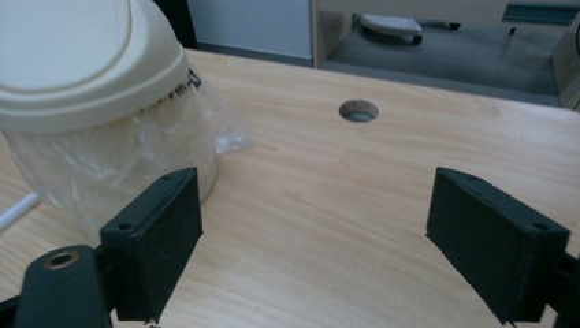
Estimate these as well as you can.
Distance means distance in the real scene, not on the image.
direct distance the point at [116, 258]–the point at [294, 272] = 18.7 cm.
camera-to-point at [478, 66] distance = 157.0 cm.
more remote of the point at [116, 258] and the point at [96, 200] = The point at [96, 200].
